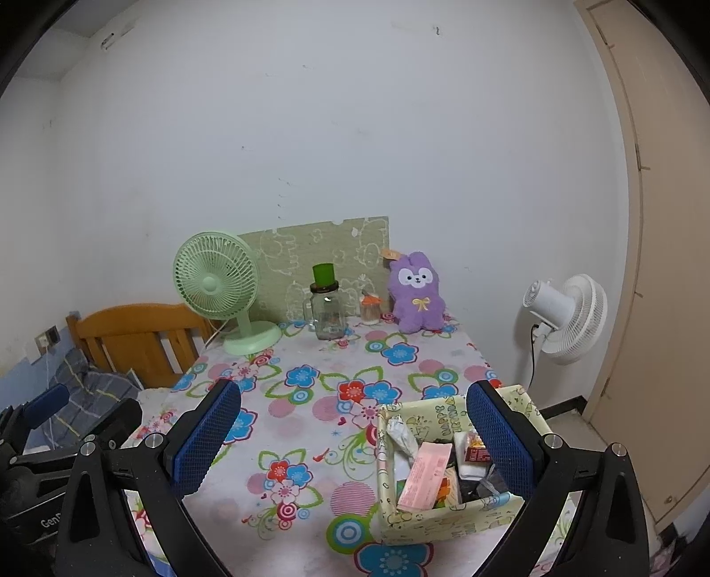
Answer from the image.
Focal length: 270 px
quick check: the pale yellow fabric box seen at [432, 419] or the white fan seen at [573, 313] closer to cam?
The pale yellow fabric box, I think.
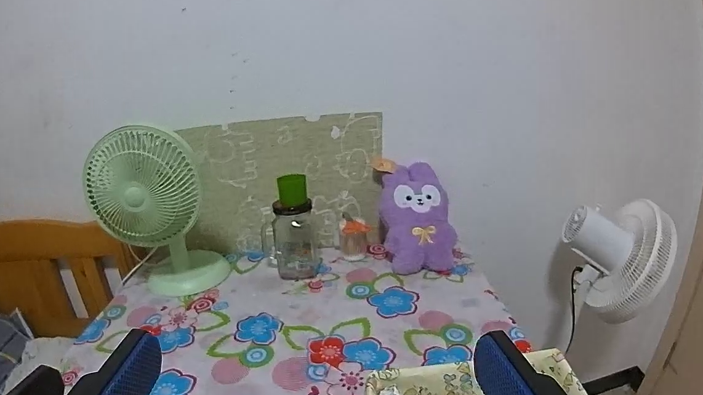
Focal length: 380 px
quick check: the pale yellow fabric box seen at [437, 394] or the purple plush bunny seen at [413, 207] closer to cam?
The pale yellow fabric box, I think.
